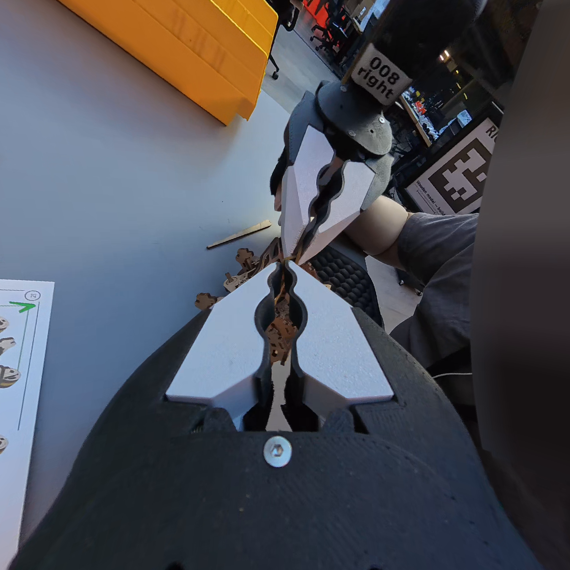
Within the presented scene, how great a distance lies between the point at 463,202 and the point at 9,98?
968 millimetres

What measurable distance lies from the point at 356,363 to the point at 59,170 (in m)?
0.247

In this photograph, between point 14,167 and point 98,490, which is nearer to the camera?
point 98,490

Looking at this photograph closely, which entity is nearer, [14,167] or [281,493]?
[281,493]

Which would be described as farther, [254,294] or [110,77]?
[110,77]

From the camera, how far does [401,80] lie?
0.173 metres

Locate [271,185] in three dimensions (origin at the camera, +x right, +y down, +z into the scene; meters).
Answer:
(-0.012, -0.088, 0.211)

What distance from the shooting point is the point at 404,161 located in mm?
2957

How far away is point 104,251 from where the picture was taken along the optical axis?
0.578 feet

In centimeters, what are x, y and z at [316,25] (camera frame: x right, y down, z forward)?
(63.5, -520.4, 480.5)

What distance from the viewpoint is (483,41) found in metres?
4.813

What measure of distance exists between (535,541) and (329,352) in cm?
27.2

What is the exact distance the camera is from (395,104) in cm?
283.9

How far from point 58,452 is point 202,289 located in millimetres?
128

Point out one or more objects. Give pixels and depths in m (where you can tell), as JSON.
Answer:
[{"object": "thin wooden strip", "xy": [239, 235], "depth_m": 0.263}, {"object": "black mat", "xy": [345, 277], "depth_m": 0.332}, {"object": "yellow bin", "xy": [185, 46], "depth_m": 0.271}, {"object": "thin yellow rubber band", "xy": [290, 258]}, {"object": "wooden model", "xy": [246, 271]}]

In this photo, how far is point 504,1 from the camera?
445.2cm

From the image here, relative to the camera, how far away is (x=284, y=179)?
164mm

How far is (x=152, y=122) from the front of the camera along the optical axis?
262 mm
